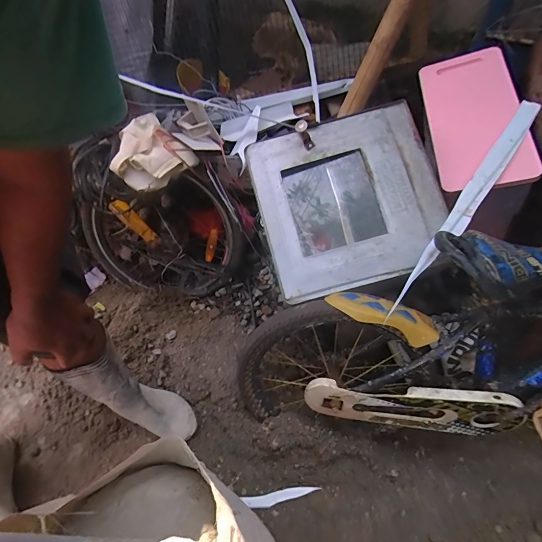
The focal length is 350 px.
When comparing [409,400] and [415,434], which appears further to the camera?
[415,434]

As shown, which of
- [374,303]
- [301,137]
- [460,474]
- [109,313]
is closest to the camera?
[374,303]

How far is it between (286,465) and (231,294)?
0.479m

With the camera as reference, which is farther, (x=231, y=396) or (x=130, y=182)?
(x=231, y=396)

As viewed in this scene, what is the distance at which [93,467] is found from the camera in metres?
0.879

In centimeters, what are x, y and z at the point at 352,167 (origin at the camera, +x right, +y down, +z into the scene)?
(17.6, -22.3, 76.1)

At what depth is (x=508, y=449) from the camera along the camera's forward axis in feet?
2.990

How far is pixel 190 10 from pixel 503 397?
1218mm

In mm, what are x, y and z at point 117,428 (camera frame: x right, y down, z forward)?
(-401, 410, 922)

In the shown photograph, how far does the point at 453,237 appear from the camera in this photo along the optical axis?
656 mm

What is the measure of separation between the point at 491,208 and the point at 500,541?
75.1 centimetres

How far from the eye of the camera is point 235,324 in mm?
1001

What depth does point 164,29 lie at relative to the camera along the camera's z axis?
1.127 metres

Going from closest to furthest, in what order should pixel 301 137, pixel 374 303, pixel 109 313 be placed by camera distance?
1. pixel 374 303
2. pixel 301 137
3. pixel 109 313

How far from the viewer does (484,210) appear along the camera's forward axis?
0.892 m

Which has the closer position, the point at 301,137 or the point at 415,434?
the point at 301,137

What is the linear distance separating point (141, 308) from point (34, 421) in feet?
1.270

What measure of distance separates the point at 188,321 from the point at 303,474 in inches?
19.76

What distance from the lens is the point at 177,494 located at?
553 millimetres

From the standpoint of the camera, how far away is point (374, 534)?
80.5 centimetres

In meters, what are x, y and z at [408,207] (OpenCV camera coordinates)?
(0.279, -0.128, 0.721)

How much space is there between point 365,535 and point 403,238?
67.5 cm

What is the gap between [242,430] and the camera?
87.1 centimetres
